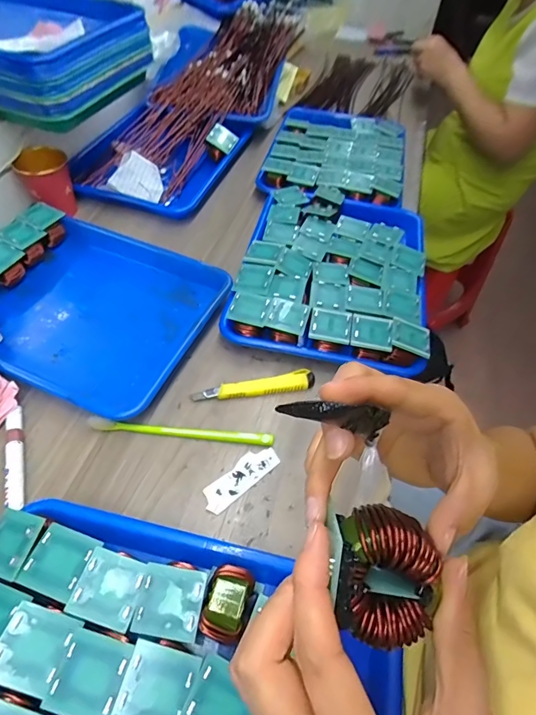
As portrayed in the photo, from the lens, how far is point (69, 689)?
264mm

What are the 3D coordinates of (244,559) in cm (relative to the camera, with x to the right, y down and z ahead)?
(-1.9, 16.8, 33.4)

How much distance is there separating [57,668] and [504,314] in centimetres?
174.6

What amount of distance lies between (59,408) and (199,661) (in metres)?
0.284

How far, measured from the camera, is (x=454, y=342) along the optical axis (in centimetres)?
160.9

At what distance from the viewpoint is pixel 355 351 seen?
46.6cm

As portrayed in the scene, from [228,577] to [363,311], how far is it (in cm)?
32.3

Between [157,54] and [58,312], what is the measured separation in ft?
2.254

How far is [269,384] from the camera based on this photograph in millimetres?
460

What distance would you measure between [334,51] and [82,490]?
174.0cm

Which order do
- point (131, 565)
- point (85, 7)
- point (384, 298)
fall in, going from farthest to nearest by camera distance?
1. point (85, 7)
2. point (384, 298)
3. point (131, 565)

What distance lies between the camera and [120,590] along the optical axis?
298 mm

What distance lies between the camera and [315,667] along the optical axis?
0.421 ft

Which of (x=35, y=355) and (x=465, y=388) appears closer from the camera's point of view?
(x=35, y=355)

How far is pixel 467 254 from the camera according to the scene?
3.766 ft

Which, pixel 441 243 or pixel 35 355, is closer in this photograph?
pixel 35 355

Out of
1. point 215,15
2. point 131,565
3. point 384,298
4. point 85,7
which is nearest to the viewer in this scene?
point 131,565

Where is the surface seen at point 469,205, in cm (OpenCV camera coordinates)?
(55.6, -41.9, 111.1)

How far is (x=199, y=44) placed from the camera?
1.065m

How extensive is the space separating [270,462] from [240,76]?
0.906m

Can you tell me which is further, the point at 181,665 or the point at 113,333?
the point at 113,333

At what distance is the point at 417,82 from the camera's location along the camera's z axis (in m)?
1.106

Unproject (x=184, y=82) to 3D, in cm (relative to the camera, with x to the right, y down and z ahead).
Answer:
(-18.1, -59.2, 86.8)
